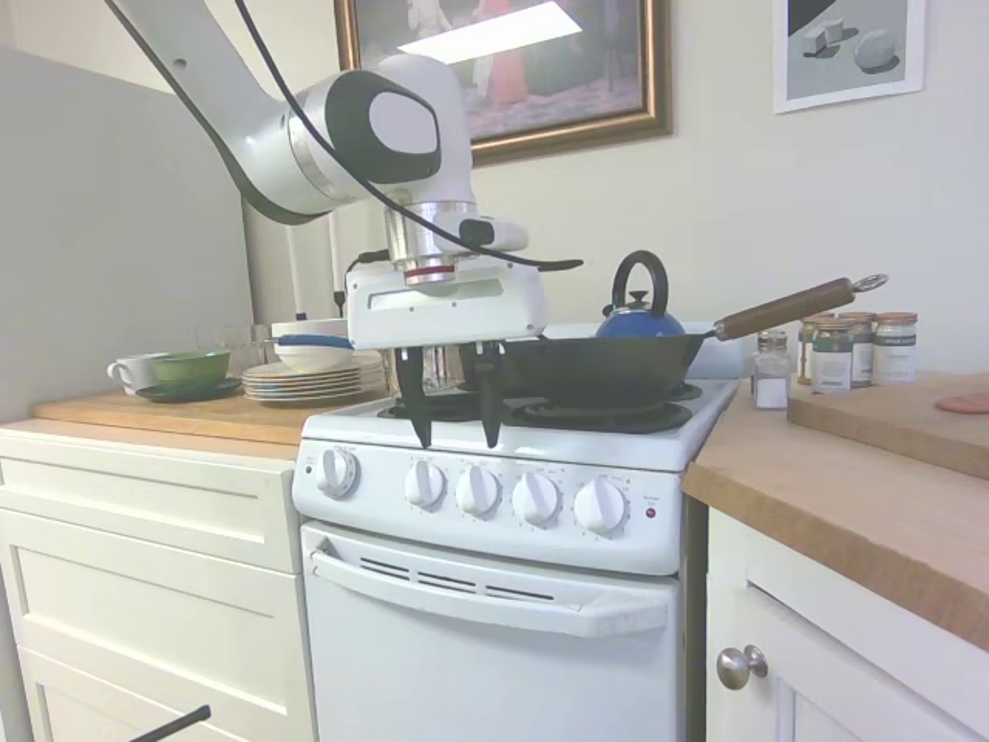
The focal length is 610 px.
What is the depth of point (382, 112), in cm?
45.9
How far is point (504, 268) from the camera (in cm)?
52.9
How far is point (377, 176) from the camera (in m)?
0.471
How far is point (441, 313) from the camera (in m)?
0.563
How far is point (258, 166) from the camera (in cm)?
50.4
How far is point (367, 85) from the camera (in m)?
0.453
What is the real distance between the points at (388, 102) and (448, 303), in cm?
17.5
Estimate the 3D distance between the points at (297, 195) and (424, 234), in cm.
10.8
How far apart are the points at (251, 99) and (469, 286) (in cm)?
23.9
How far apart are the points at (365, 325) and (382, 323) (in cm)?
2.0
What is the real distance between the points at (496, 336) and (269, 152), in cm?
23.9
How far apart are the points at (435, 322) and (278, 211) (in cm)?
16.7
